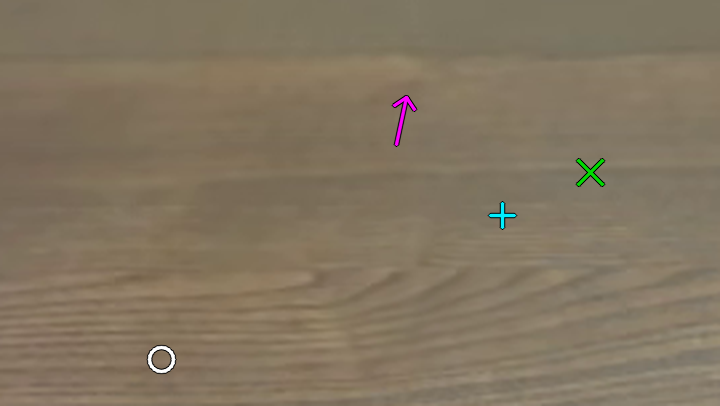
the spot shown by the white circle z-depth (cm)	36.7
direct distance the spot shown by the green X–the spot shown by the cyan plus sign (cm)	6.2
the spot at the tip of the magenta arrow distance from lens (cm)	54.7
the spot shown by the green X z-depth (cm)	45.0
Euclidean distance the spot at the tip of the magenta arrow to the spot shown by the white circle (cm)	24.4
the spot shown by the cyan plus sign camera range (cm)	42.4
